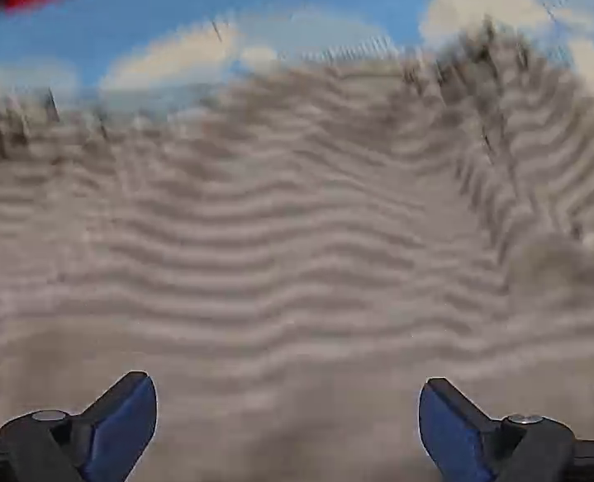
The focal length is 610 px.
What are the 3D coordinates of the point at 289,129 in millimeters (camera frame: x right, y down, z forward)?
(-4, -65, 360)

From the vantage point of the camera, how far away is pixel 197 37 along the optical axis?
2.030ft

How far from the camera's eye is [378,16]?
0.577 metres

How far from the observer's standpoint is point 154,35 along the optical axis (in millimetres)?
652

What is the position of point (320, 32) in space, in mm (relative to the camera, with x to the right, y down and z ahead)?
(23, -200, 570)

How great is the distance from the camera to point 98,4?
0.800 m

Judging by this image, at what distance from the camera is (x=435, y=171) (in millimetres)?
334

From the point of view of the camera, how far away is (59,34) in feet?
2.417

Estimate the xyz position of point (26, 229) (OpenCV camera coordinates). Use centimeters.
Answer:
(-16.6, -0.7, 35.4)

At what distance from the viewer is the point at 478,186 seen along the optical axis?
311mm

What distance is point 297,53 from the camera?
21.36 inches

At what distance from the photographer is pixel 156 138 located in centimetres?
36.6
